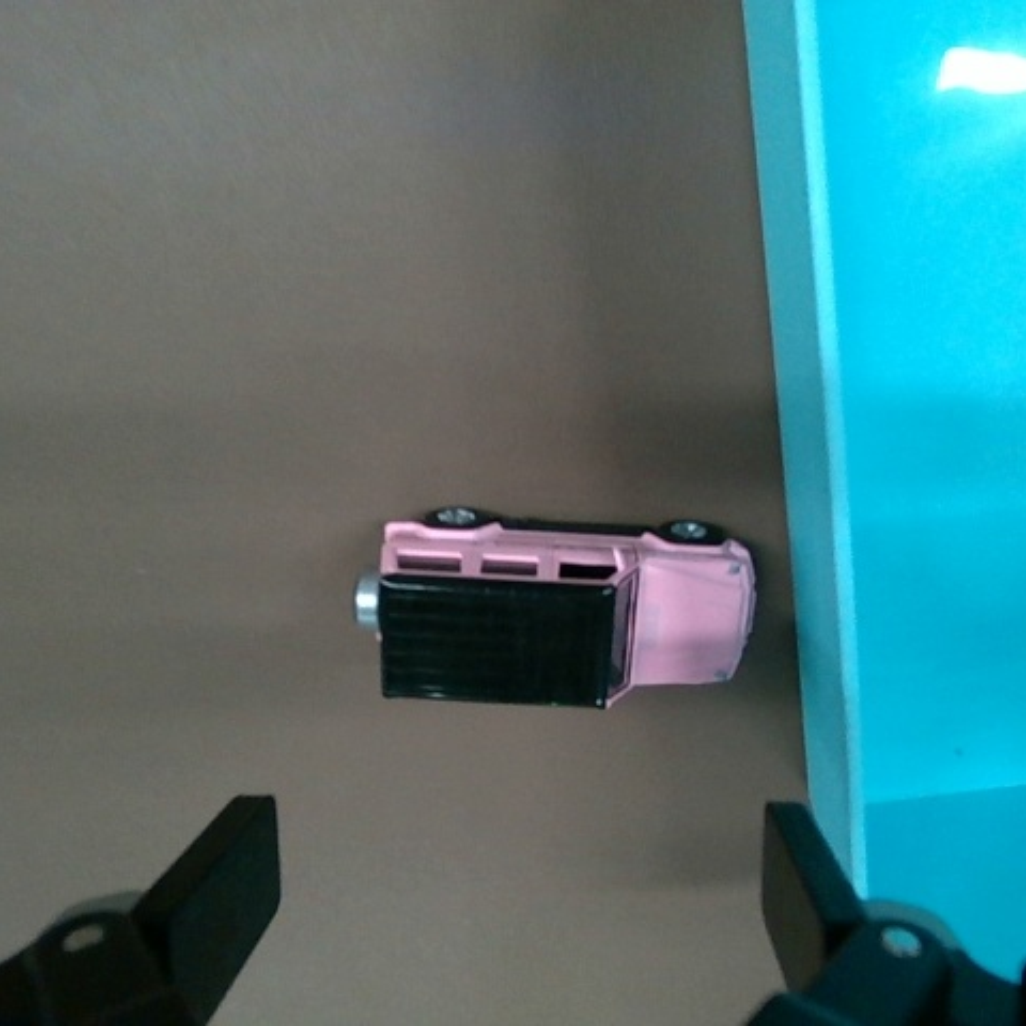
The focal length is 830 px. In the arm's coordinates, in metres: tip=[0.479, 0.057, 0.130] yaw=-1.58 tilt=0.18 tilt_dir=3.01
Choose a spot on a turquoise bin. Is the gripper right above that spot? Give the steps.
Turquoise bin: at (1012, 187)
Spot straight below the gripper: (549, 624)
Offset right in the picture ~ 0.145 m
Offset up in the picture ~ 0.127 m
Picture right, in the arm's axes = (cos(yaw), sin(yaw)) = (cos(-1.58), sin(-1.58)) = (-0.009, -1.000)
Picture up, in the arm's axes = (-sin(yaw), cos(yaw)) = (1.000, -0.009)
Move = offset right * picture right + offset up * picture up = 0.145 * (-0.009, -1.000) + 0.127 * (1.000, -0.009) = (0.126, -0.146) m
Goal = tip + move = (0.479, 0.057) + (0.126, -0.146) = (0.605, -0.089) m
Distance to move = sqrt(0.126**2 + (-0.146)**2) = 0.193 m
Lined up (within 0.02 m)? 0.193 >= 0.02, so no
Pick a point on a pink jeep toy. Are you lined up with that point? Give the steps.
Pink jeep toy: at (488, 608)
Spot straight below the gripper: (549, 624)
Offset right in the picture ~ -0.018 m
Offset up in the picture ~ 0.006 m
Picture right, in the arm's axes = (cos(yaw), sin(yaw)) = (cos(-1.58), sin(-1.58)) = (-0.009, -1.000)
Picture up, in the arm's axes = (-sin(yaw), cos(yaw)) = (1.000, -0.009)
Move = offset right * picture right + offset up * picture up = -0.018 * (-0.009, -1.000) + 0.006 * (1.000, -0.009) = (0.006, 0.018) m
Goal = tip + move = (0.479, 0.057) + (0.006, 0.018) = (0.485, 0.075) m
Distance to move = sqrt(0.006**2 + 0.018**2) = 0.019 m
Lined up (within 0.02 m)? 0.019 < 0.02, so yes
